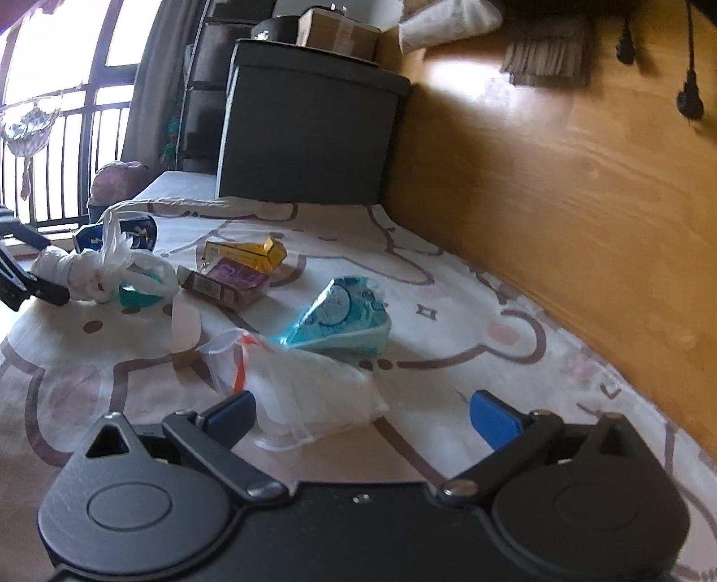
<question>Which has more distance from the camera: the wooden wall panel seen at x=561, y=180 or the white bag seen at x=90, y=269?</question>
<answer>The wooden wall panel.</answer>
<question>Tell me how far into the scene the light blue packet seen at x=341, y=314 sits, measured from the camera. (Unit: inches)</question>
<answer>9.7 inches.</answer>
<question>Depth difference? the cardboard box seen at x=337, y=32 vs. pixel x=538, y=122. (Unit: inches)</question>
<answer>11.9 inches.</answer>
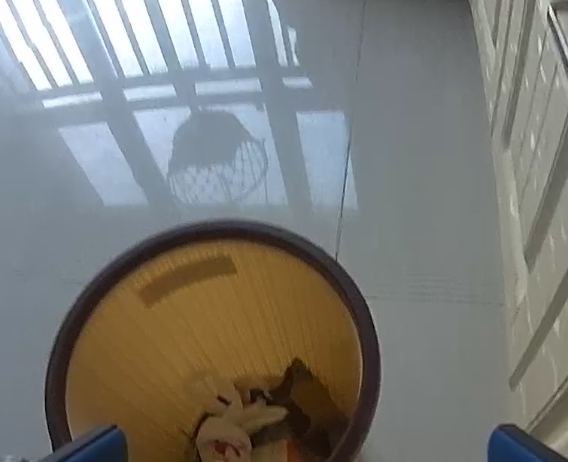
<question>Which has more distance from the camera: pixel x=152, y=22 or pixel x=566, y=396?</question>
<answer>Pixel x=152, y=22.</answer>
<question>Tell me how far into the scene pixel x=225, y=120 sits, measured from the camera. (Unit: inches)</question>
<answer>36.2 inches.</answer>
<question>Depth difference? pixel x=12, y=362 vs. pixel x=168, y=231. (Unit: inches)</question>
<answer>10.1 inches.</answer>
